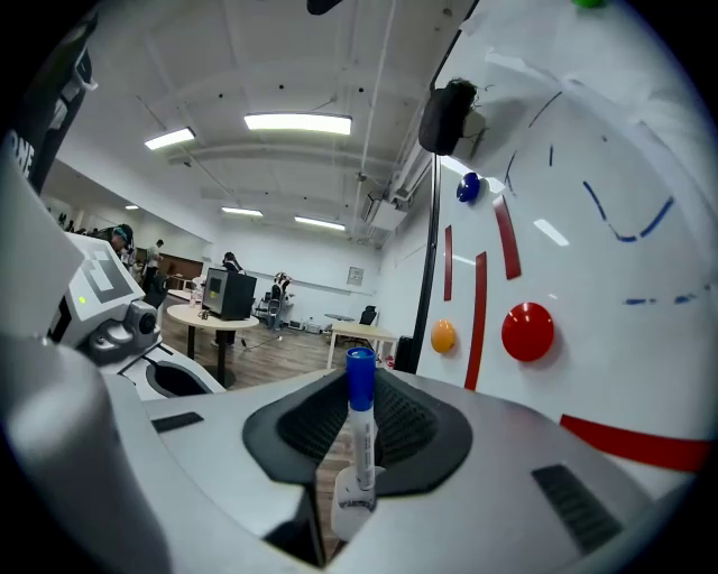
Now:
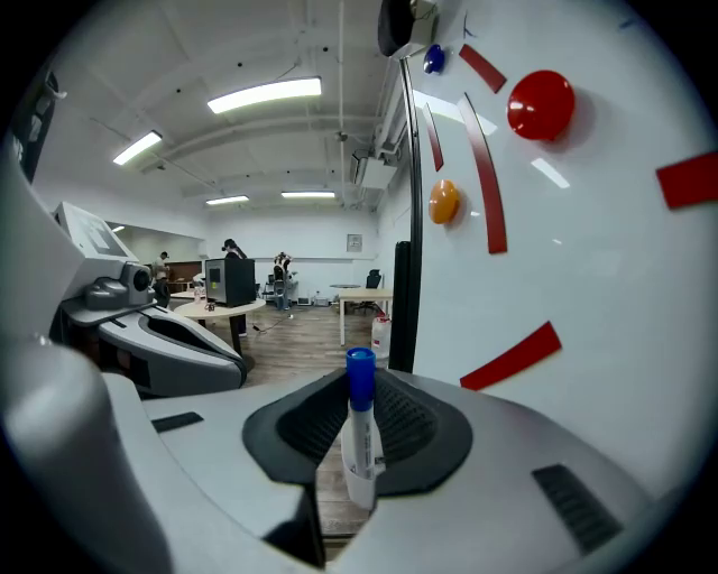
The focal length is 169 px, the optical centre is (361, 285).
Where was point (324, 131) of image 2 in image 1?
[346, 168]
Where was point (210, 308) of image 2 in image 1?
[203, 316]
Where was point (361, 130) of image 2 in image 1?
[380, 173]
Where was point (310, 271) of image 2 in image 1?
[307, 296]
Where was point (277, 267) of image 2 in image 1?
[276, 286]
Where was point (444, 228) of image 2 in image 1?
[440, 353]
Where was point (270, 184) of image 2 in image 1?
[286, 206]
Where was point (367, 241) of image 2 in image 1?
[368, 277]
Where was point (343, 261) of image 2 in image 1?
[342, 292]
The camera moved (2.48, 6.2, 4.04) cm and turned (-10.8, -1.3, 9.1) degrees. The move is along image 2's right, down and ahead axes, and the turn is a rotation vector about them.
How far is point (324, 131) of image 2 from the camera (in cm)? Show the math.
Match in image 1: (346, 168)
Lens distortion: too large to triangulate
Depth by eye ≈ 211.3 cm
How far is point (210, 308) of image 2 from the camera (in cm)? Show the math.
Match in image 1: (203, 316)
Lens distortion: too large to triangulate
Depth by eye ≈ 128.3 cm
